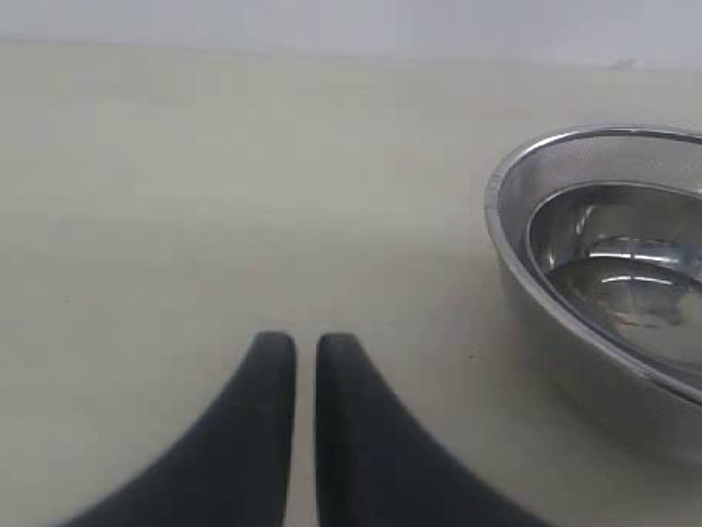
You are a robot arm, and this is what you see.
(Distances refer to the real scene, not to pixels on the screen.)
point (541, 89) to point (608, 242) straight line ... 11.4 in
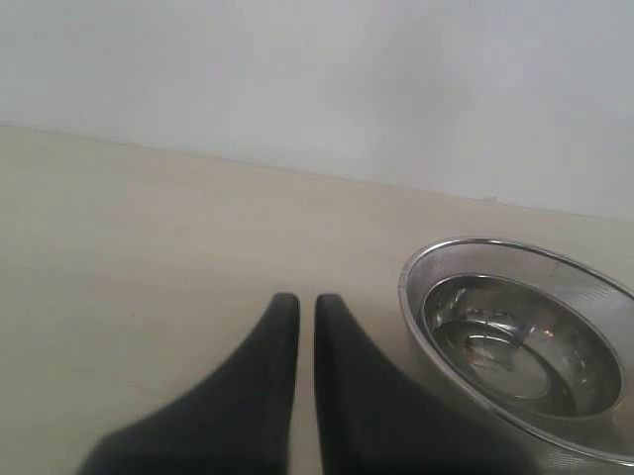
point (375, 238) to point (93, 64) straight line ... 16.2 in
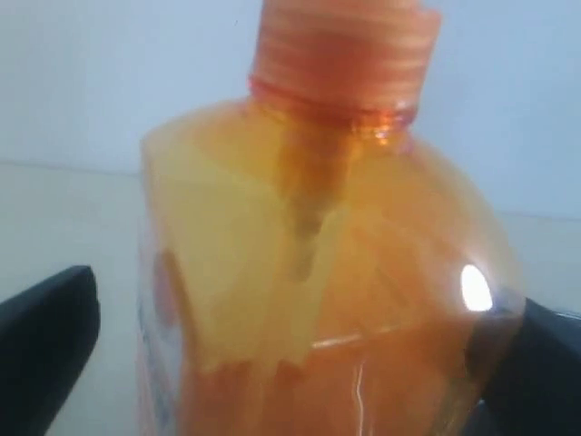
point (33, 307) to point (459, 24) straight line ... 16.7 in
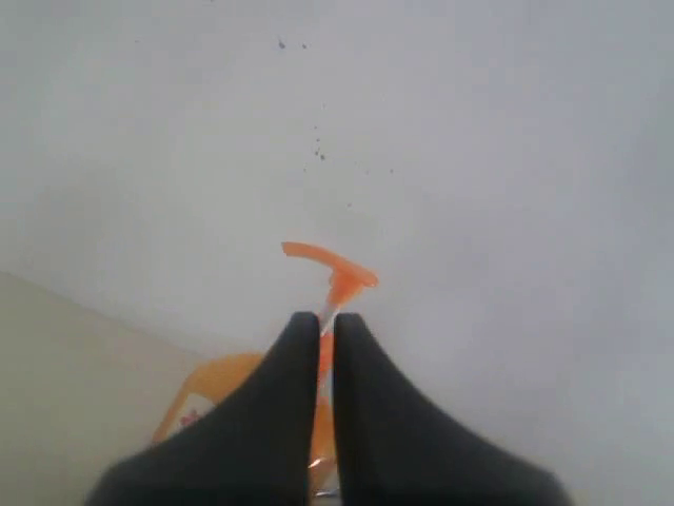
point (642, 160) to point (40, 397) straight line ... 28.6 in
